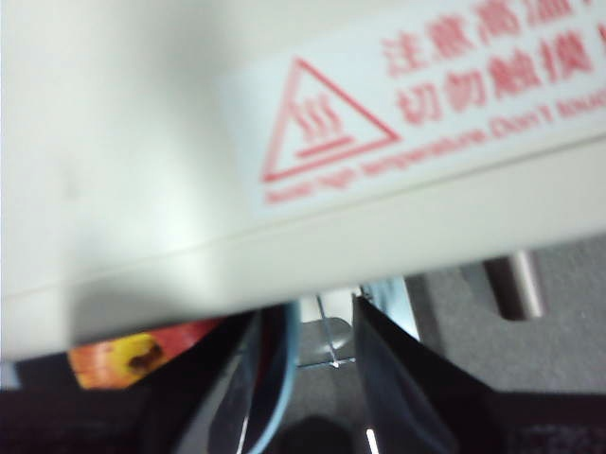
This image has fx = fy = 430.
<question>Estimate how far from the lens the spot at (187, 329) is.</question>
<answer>roughly 0.135 metres</answer>
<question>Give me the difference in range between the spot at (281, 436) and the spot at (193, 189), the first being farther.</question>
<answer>roughly 0.211 metres</answer>
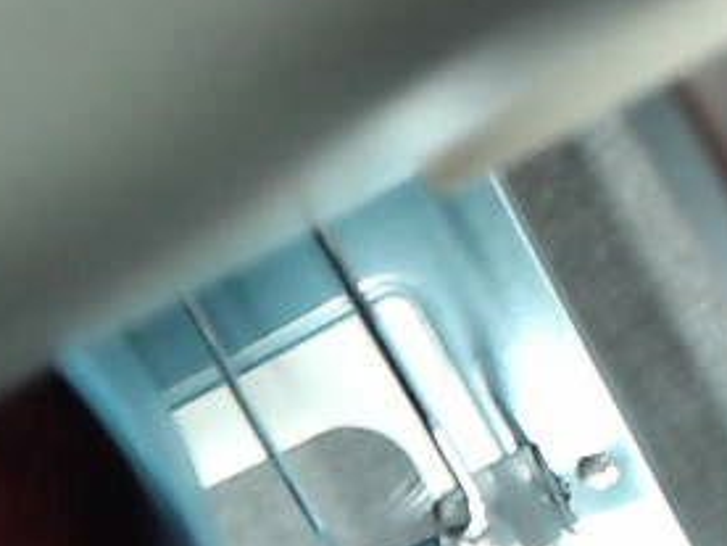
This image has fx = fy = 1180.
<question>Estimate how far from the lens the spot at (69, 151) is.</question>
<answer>roughly 0.066 metres</answer>
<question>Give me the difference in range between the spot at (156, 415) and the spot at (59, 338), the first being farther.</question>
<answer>roughly 0.044 metres</answer>
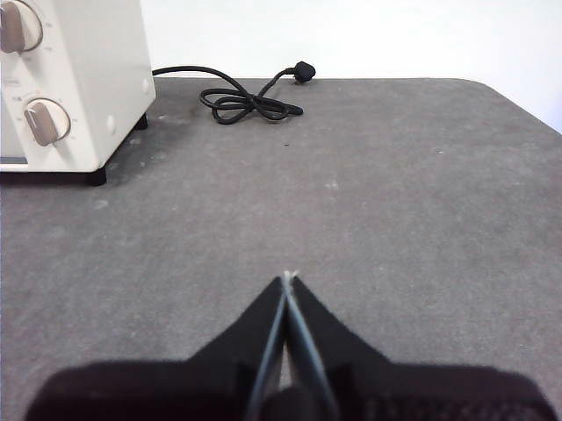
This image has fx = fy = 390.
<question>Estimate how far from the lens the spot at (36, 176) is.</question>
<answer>roughly 0.409 metres</answer>
